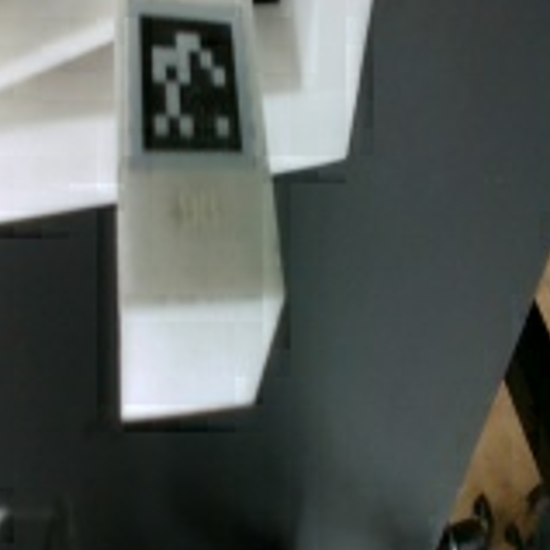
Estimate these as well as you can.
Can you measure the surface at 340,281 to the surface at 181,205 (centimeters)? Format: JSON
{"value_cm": 18.2}

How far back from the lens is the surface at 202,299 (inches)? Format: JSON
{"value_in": 4.1}

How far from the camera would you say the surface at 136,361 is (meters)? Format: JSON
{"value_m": 0.107}

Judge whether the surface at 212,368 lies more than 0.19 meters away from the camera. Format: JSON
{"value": false}

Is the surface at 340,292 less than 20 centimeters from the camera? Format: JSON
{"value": false}

